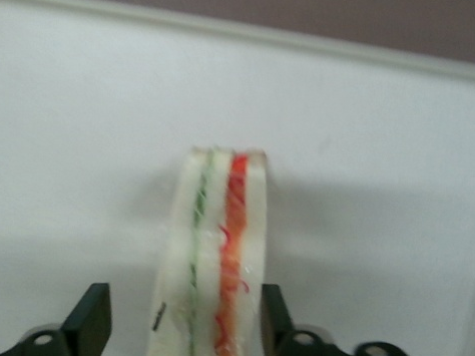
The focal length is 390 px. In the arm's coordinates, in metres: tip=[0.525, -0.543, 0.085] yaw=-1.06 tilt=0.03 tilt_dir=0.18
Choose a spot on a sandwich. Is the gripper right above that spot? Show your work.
Sandwich: pixel (213, 260)
Where the gripper would land: (190, 272)
Gap right in the image ≈ 0.012 m
Gap up in the image ≈ 0.006 m
Image right, in the arm's axes = (cos(yaw), sin(yaw)) = (cos(-1.06), sin(-1.06)) = (0.489, -0.872)
Image up, in the arm's axes = (-sin(yaw), cos(yaw)) = (0.872, 0.489)
Move = gap right × image right + gap up × image up = 0.012 × (0.489, -0.872) + 0.006 × (0.872, 0.489) = (0.011, -0.008) m
Goal = tip + move = (0.525, -0.543) + (0.011, -0.008) = (0.536, -0.551) m
Length of the move = √(0.011² + (-0.008)²) = 0.014 m
Lined up (within 0.02 m)? 0.014 < 0.02, so yes
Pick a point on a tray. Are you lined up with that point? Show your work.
Tray: pixel (44, 128)
Where the gripper would land: (190, 272)
Gap right in the image ≈ -0.091 m
Gap up in the image ≈ 0.071 m
Image right, in the arm's axes = (cos(yaw), sin(yaw)) = (cos(-1.06), sin(-1.06)) = (0.489, -0.872)
Image up, in the arm's axes = (-sin(yaw), cos(yaw)) = (0.872, 0.489)
Move = gap right × image right + gap up × image up = -0.091 × (0.489, -0.872) + 0.071 × (0.872, 0.489) = (0.017, 0.114) m
Goal = tip + move = (0.525, -0.543) + (0.017, 0.114) = (0.542, -0.429) m
Length of the move = √(0.017² + 0.114²) = 0.115 m
Lined up (within 0.02 m)? 0.115 ≥ 0.02, so no
